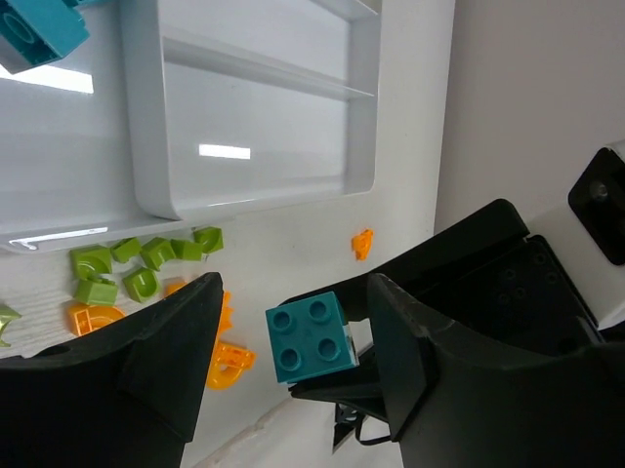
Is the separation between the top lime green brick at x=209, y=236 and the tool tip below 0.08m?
No
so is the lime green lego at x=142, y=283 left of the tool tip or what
Yes
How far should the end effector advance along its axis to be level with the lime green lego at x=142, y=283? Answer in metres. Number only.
0.050
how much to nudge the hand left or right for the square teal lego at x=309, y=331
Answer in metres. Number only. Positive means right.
+0.003
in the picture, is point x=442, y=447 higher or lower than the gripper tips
Lower
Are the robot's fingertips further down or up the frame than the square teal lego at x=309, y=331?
Up
